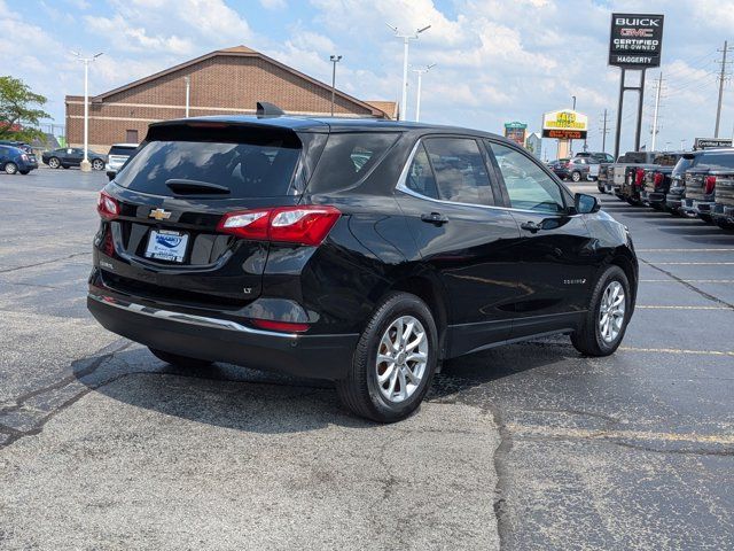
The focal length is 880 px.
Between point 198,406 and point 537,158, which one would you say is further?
point 537,158

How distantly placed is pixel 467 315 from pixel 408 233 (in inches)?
31.9

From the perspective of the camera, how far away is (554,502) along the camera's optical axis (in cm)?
404

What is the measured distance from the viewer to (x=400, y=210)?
509 centimetres

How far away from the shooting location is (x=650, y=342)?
7930 millimetres

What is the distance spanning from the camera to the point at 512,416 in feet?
17.7

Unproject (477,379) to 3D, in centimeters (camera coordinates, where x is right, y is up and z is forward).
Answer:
(80, -75, 632)

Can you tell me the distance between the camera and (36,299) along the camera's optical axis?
8.65 m

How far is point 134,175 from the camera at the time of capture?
5.34m

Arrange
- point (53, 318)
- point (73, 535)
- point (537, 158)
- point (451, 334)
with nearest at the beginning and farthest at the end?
point (73, 535)
point (451, 334)
point (537, 158)
point (53, 318)

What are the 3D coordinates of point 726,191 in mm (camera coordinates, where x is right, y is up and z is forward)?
(7458, 1749, 18172)

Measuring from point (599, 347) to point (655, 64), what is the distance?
6161 centimetres

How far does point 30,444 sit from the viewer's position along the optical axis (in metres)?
4.51

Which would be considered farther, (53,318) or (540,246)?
(53,318)

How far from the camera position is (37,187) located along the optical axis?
31.5 meters

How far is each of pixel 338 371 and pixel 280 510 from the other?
110 cm

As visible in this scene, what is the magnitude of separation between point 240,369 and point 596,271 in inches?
114

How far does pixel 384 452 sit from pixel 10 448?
1915mm

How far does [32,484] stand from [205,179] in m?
1.85

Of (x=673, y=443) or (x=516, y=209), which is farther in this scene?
(x=516, y=209)

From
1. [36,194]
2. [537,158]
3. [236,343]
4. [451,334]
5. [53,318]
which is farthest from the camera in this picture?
[36,194]

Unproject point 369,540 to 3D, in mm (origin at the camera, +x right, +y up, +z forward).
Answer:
(12, -1081, 3582)

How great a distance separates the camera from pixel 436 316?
5.44m
